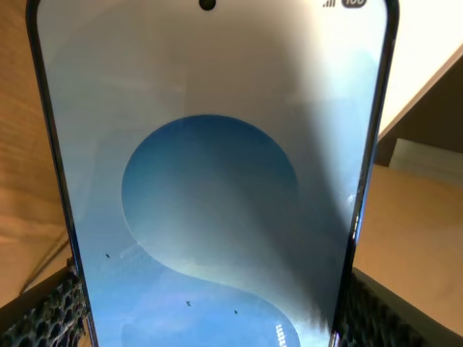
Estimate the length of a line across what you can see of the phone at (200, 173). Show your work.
Actual size ≈ 7.4 cm
Endpoints: (57, 173), (368, 173)
Size in pixels = 368 - 57 = 311 px
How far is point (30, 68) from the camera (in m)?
0.266
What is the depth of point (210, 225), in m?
0.078
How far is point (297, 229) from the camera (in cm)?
7.8
